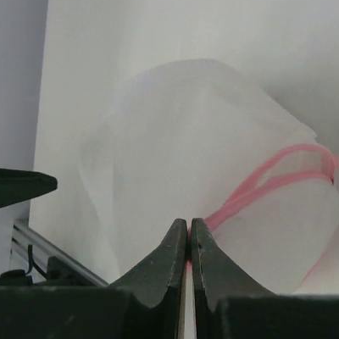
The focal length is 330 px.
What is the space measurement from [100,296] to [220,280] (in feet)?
0.17

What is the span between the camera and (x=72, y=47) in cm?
59.7

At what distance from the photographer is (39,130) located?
69.3 cm

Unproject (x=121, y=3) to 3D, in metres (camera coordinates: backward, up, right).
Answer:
(-0.488, 0.237, -0.068)

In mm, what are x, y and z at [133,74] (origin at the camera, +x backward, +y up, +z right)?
(-463, 130, -48)

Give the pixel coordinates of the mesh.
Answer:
(207, 143)

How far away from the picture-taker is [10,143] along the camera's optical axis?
743 mm

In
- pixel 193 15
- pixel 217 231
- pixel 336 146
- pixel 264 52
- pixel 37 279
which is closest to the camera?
pixel 217 231

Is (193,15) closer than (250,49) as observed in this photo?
No

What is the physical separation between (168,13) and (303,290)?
0.35 meters

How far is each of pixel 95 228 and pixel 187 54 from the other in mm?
296

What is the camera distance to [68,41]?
1.997 feet

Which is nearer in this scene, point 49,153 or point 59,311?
point 59,311

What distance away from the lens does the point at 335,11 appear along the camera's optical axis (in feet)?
0.86

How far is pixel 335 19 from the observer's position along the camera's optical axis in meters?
0.26

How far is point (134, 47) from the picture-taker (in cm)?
46.3

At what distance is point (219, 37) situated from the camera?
35.0 cm

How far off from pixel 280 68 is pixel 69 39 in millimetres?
437
